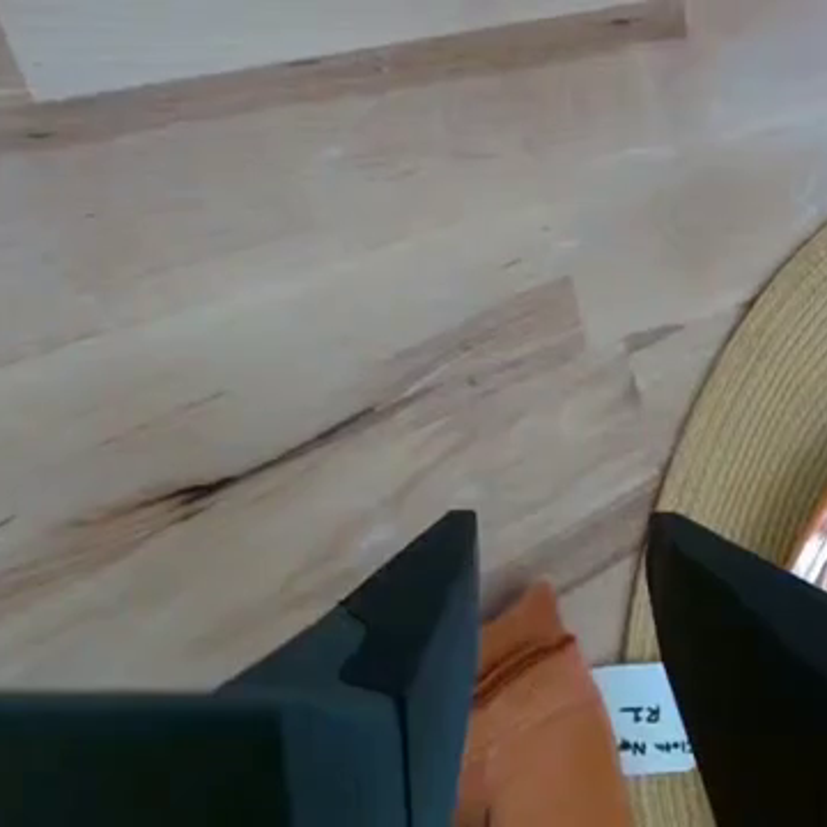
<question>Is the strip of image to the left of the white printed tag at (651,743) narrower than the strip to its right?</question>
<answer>no</answer>
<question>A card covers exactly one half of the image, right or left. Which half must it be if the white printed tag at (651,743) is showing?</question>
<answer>left</answer>
